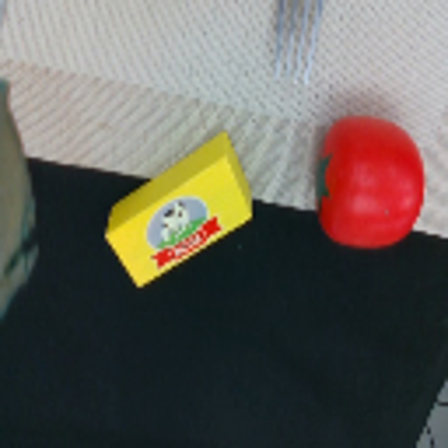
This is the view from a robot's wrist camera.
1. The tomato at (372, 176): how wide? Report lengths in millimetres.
Around 51 millimetres
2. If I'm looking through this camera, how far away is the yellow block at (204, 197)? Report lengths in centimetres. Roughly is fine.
Around 25 centimetres
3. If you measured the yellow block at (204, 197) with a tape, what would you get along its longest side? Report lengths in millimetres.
Around 82 millimetres
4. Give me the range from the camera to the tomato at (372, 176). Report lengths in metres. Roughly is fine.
Around 0.22 metres
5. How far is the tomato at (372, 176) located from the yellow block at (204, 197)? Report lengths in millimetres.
Around 91 millimetres
